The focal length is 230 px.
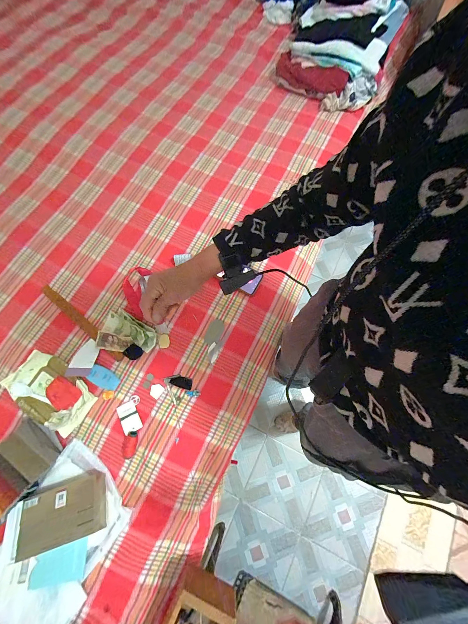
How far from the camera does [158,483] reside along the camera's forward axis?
536 millimetres

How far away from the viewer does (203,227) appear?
2.442 feet

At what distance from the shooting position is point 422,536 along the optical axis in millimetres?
1063

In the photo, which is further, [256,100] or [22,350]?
[256,100]

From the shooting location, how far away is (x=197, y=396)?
591mm

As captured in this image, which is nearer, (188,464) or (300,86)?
(188,464)

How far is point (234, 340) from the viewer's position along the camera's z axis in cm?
64.3

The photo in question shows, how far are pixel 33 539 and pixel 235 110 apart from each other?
4.709ft

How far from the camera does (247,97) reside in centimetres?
99.6

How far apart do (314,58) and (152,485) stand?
1.595 meters

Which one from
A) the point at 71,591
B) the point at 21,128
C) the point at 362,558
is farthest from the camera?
the point at 362,558

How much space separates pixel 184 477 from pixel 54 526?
0.860ft

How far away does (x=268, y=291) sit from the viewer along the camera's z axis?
2.250 ft

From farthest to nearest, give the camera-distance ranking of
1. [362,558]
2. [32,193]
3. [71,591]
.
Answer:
[362,558] > [32,193] > [71,591]

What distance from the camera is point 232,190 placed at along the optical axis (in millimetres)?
787

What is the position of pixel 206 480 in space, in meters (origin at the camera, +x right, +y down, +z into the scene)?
(-0.066, 0.413, 0.572)

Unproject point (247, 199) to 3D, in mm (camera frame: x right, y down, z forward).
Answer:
(45, -380, 789)

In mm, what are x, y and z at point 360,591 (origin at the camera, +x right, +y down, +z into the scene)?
(536, 1183, 991)

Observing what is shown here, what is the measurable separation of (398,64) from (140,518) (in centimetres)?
194.8

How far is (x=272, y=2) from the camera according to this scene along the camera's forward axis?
1.182m

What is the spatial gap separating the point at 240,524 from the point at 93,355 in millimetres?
1008

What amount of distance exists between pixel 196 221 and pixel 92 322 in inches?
17.45

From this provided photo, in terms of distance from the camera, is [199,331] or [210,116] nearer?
[199,331]
